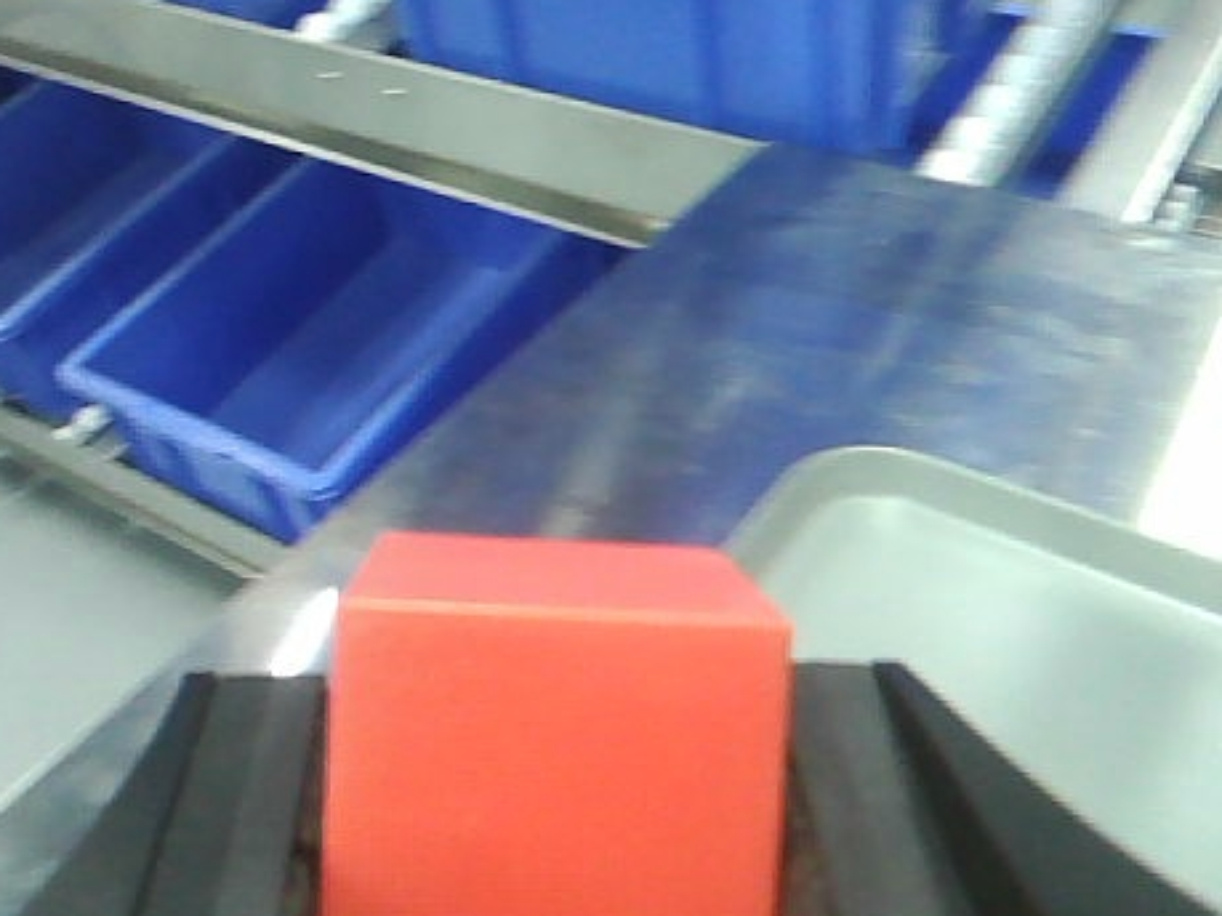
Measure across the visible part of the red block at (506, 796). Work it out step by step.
Physical size ≈ 3.6 cm
Opposite edges: (325, 789), (783, 807)
Size in pixels = sqrt((783 - 325)^2 + (807 - 789)^2) = 458 px
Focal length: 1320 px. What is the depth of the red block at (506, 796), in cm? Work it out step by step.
Distance = focal length * physical size / size in pixels = 1320 * 3.6 / 458 = 10.4 cm
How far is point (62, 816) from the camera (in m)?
0.37
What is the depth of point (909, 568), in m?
0.42
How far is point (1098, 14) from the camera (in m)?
0.79
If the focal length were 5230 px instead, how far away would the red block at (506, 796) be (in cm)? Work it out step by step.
Distance = focal length * physical size / size in pixels = 5230 * 3.6 / 458 = 41.1 cm
